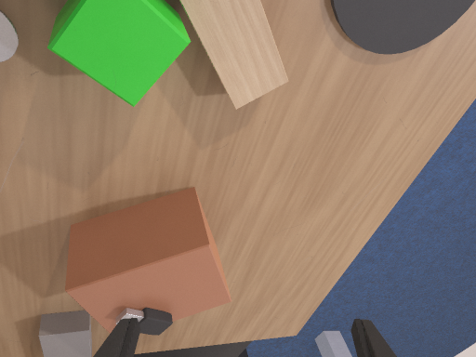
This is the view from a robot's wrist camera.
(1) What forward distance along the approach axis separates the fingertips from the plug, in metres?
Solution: 0.059 m
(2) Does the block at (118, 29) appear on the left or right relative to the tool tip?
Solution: left
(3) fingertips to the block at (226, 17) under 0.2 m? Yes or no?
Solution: yes
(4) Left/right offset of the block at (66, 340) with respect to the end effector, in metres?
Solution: left: 0.143 m
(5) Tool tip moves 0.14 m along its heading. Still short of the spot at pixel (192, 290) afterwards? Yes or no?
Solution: no
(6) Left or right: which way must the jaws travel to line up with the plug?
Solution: left
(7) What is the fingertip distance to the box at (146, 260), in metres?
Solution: 0.095 m
